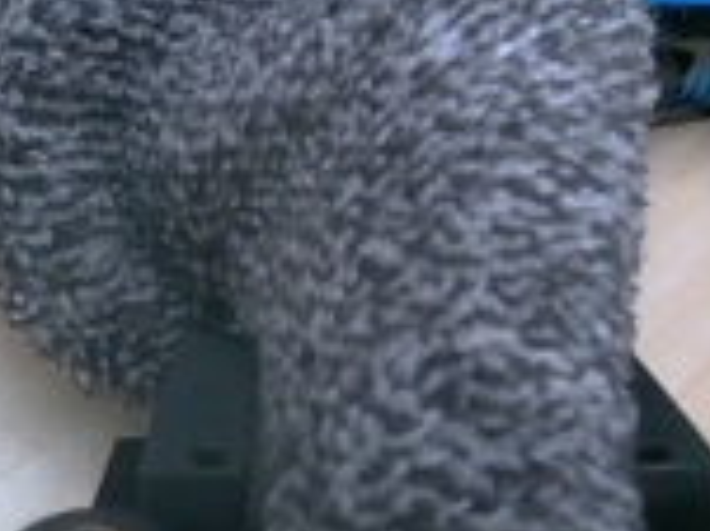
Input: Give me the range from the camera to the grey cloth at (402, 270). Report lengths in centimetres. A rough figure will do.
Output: 7 cm.
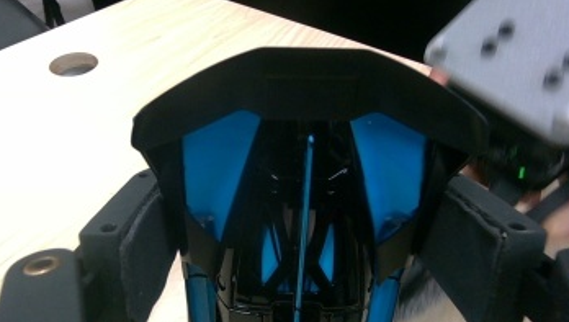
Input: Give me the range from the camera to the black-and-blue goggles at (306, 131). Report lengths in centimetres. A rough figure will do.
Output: 8 cm.
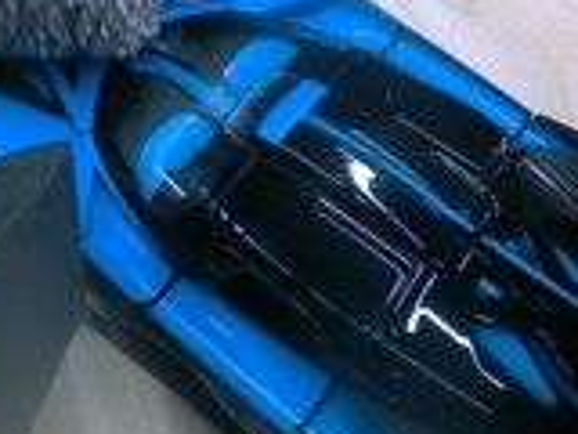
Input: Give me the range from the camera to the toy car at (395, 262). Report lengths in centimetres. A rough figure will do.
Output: 10 cm.
